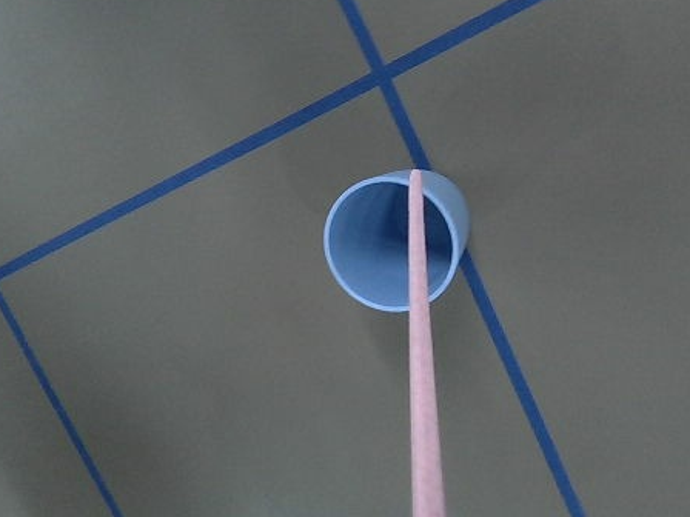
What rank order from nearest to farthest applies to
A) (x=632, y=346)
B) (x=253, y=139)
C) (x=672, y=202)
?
(x=672, y=202)
(x=632, y=346)
(x=253, y=139)

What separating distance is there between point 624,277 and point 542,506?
18.8 cm

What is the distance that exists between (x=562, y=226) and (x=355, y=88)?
0.171 meters

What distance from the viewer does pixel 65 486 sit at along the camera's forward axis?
0.680 metres

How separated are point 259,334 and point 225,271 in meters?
0.057

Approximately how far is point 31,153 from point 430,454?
0.524m

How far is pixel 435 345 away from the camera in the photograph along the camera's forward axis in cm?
52.1

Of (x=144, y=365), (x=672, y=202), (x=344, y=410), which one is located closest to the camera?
(x=672, y=202)

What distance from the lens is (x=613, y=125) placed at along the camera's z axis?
1.466ft

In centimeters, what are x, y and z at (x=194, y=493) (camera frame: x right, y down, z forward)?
(-13.2, 20.8, 63.2)

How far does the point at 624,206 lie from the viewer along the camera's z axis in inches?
17.99

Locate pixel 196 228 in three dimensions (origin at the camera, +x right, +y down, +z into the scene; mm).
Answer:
(-116, -23, 563)

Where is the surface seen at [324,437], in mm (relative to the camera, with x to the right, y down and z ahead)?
(-17, 145, 575)

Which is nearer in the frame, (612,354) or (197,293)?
(612,354)

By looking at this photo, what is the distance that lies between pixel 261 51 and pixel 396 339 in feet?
0.756

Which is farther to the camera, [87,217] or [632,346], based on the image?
[87,217]

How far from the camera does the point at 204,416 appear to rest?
0.607 m

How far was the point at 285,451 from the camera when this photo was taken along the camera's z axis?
59.0 centimetres

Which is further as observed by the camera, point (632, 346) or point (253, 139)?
point (253, 139)

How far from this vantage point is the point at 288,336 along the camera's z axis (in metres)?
0.561

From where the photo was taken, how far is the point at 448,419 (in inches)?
21.05

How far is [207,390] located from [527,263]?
28.6 centimetres

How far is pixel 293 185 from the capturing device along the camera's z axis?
0.527 m
